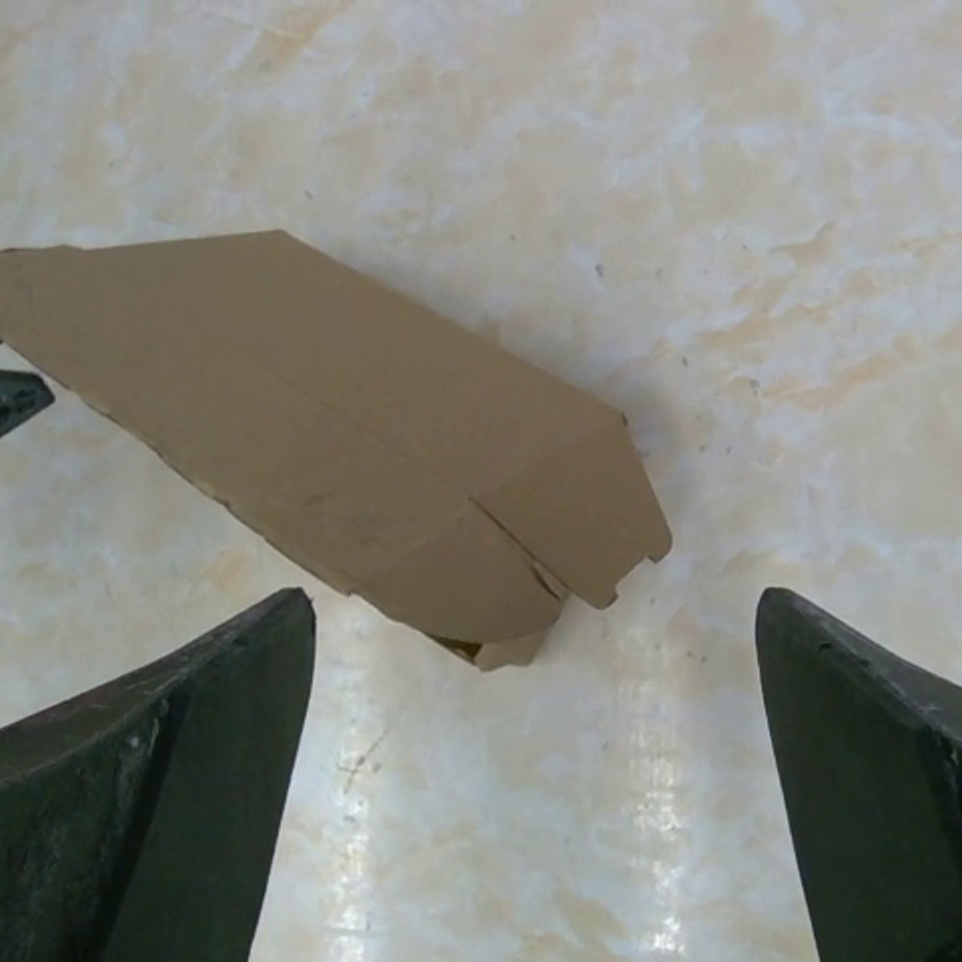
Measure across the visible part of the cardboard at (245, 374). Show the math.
Physical size: about 22.3 cm
Endpoints: (17, 251), (620, 577)
Size in pixels = sqrt((620 - 17)^2 + (577 - 251)^2) = 685 px
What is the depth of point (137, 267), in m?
0.30
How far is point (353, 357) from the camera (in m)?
0.28
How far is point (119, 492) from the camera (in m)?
0.42
